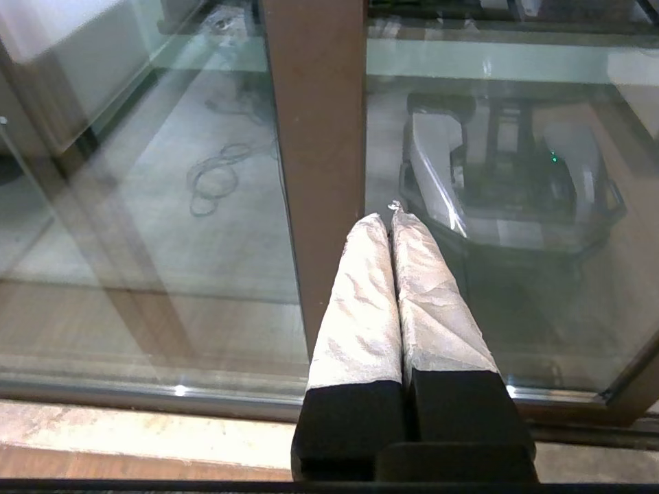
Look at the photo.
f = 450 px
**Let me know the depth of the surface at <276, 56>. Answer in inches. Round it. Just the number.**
14

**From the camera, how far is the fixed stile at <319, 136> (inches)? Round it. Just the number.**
16

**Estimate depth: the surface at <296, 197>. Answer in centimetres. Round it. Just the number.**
46

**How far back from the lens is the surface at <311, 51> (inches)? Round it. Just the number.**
14

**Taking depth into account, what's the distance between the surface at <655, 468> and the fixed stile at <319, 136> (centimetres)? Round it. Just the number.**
98

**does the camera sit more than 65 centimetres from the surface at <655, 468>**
yes

